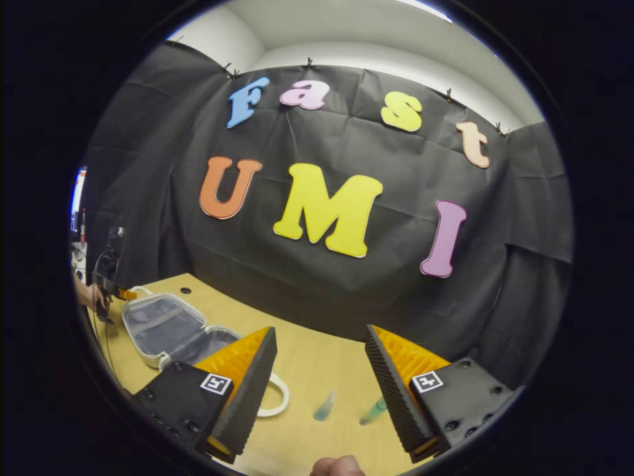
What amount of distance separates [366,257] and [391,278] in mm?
134

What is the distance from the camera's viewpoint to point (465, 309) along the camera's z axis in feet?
2.460

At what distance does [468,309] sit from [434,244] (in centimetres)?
39.8

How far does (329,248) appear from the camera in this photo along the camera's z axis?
82.8 cm

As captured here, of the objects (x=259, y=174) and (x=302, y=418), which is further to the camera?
(x=259, y=174)

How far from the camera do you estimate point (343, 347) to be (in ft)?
2.456

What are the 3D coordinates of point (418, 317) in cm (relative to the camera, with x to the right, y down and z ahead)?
(42.8, 36.7, 78.0)

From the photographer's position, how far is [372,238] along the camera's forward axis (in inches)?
31.63

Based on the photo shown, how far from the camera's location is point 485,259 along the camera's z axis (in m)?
0.747

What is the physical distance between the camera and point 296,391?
0.441m

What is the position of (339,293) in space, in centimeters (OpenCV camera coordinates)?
(8.8, 24.1, 81.8)

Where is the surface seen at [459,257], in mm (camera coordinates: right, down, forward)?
(596, 76, 761)

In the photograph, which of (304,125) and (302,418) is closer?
(302,418)

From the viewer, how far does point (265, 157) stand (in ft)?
3.064

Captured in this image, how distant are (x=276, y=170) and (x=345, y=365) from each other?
0.927 metres

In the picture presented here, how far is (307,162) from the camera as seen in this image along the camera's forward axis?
872mm

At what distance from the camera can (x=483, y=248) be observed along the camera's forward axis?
0.750m

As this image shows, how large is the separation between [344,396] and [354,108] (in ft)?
4.114

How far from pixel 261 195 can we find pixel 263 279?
1.356ft

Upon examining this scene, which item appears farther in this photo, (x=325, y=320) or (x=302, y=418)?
(x=325, y=320)

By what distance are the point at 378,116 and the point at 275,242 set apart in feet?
2.601
